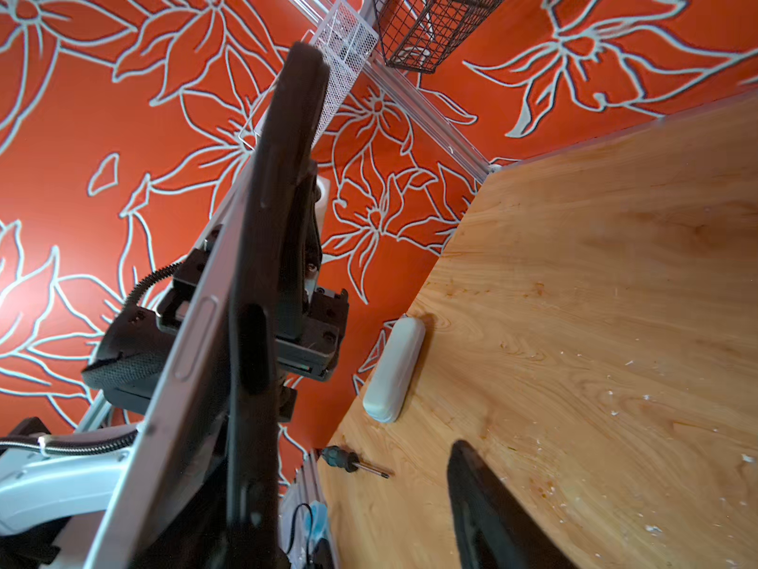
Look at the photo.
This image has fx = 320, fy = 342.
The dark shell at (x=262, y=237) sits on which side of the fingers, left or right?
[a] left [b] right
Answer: a
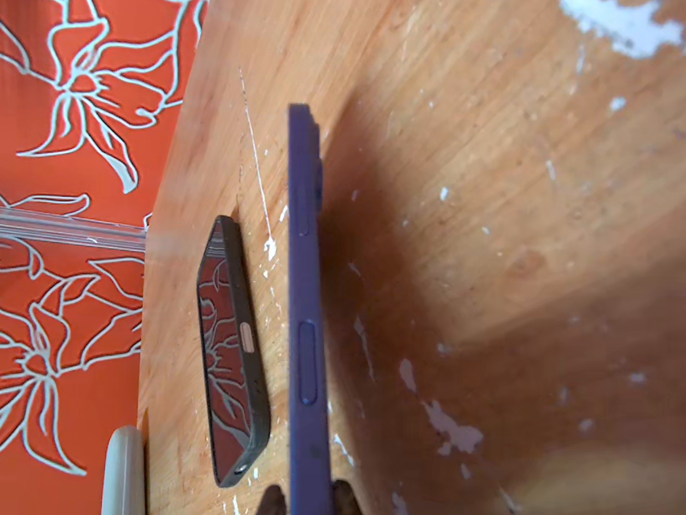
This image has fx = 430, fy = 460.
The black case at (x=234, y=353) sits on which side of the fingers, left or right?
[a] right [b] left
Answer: b
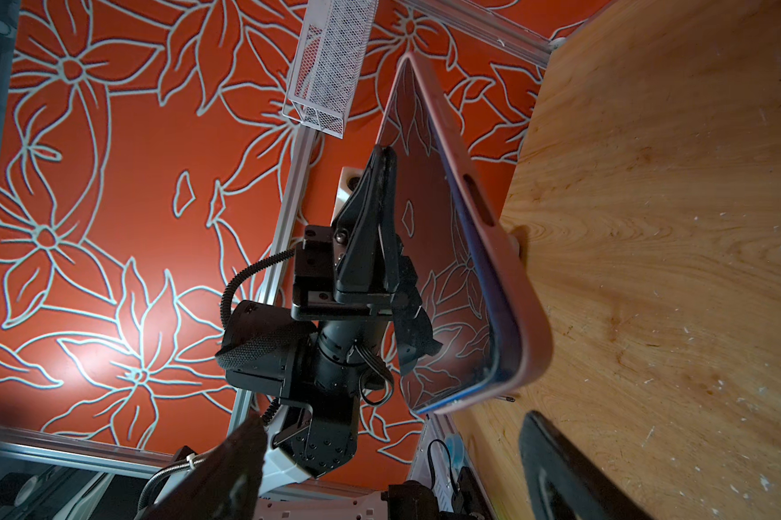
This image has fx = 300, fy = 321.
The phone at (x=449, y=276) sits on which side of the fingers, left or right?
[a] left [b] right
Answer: b
